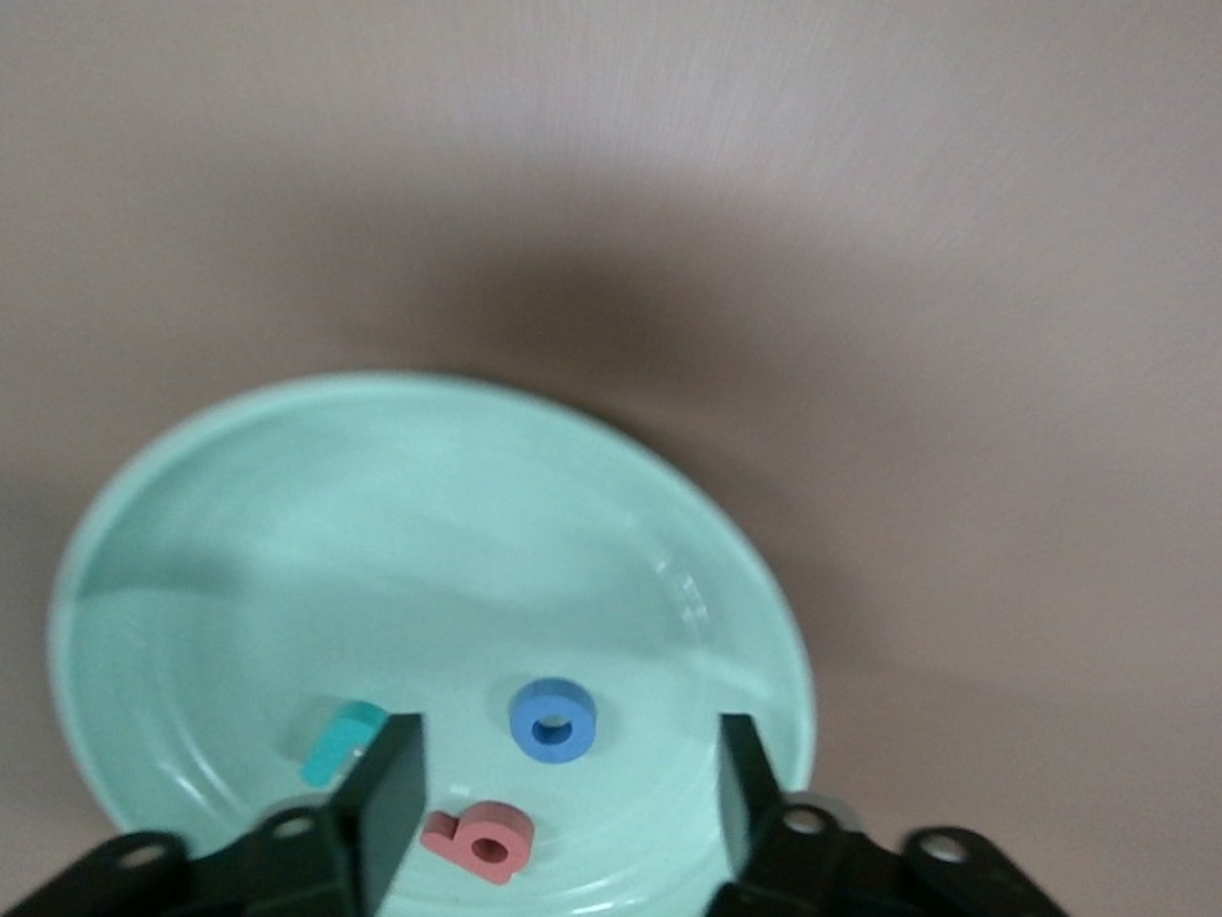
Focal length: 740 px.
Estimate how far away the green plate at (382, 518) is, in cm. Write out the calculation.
True size ≈ 18.8 cm
Edge pixels: (48, 645), (802, 645)
Size in the image = 802 - 48 = 754 px
Distance from the camera = focal length · true size / size in the image = 740 · 18.8 / 754 = 18.5 cm
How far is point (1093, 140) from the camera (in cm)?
16.0
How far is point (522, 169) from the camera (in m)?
0.167
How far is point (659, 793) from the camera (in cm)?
22.3
